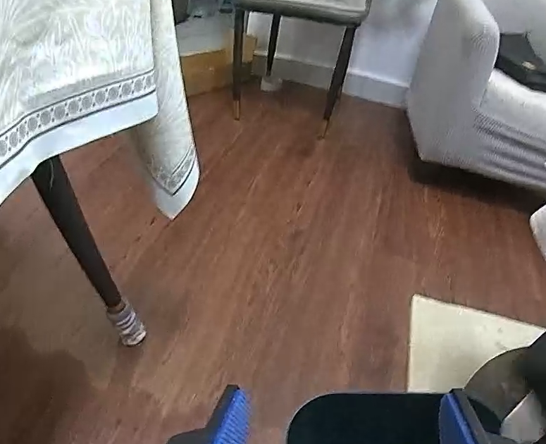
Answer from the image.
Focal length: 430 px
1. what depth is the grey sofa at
98.3 centimeters
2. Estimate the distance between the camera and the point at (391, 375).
71.3 centimeters
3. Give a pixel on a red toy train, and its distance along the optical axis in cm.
There isn't a red toy train in this view.
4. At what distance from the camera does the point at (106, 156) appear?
120.8 centimeters
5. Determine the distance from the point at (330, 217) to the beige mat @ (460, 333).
42.4 centimeters
